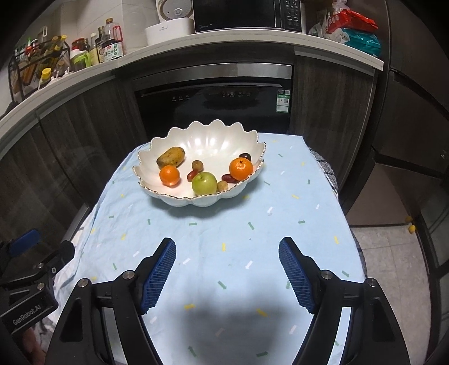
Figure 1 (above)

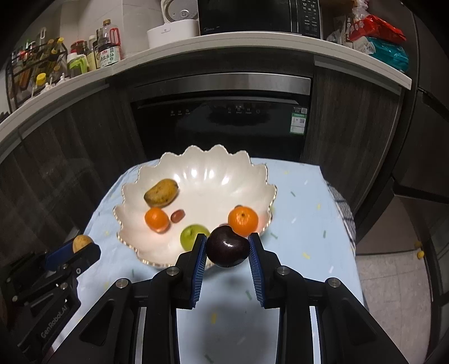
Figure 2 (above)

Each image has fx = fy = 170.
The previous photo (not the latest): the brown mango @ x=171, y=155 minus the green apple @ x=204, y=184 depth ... 7.9 centimetres
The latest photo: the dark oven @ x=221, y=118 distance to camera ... 48.8 centimetres
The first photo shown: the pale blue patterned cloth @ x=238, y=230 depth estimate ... 28.6 centimetres
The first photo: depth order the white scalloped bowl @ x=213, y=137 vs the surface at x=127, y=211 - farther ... the white scalloped bowl @ x=213, y=137
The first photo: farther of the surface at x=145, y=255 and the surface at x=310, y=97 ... the surface at x=310, y=97
